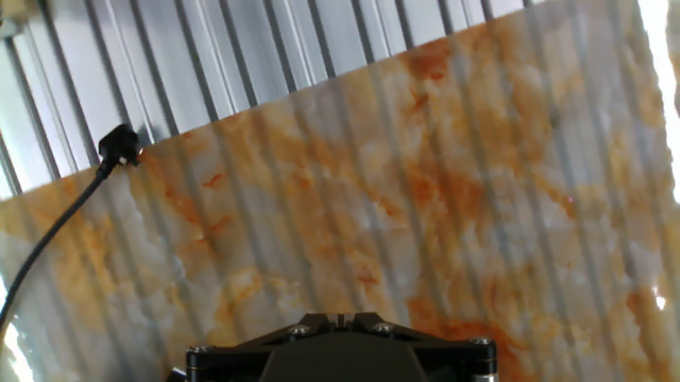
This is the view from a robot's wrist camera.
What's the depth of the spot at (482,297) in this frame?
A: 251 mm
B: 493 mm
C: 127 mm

B

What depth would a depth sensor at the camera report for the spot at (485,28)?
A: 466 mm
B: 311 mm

A

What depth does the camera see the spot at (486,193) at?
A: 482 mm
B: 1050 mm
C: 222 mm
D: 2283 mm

A

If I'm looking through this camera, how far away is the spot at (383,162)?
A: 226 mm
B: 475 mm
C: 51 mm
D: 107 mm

B

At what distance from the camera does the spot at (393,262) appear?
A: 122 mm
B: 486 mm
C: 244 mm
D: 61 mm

B

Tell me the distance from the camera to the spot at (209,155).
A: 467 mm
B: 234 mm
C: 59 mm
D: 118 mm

A

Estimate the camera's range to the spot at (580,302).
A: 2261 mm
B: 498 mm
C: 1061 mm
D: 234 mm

B

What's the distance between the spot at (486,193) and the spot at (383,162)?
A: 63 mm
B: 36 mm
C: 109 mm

C

